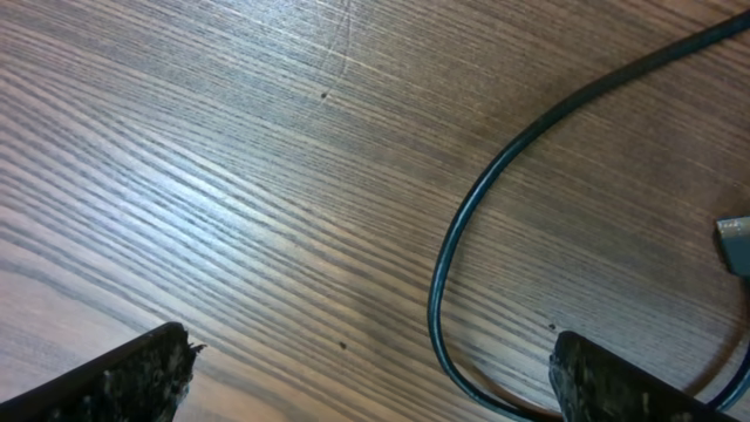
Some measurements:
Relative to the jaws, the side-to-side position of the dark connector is 14.5 centimetres to the right.
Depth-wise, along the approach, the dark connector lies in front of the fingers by 6.3 centimetres.
